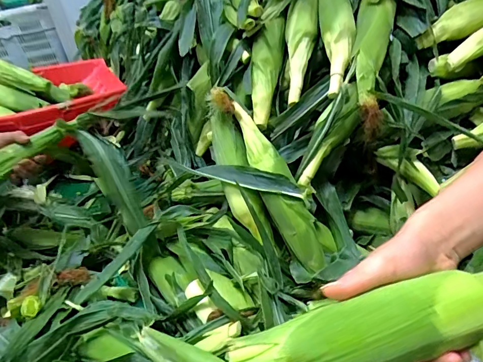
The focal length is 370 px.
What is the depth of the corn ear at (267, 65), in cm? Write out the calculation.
Edges: (275, 17), (261, 127)
Actual size ≈ 19.9 cm
Size in the image = √((275 - 261)² + (127 - 17)²) = 111 px
Distance from the camera = focal length × actual size / size in the image = 370 × 19.9 / 111 = 66.3 cm
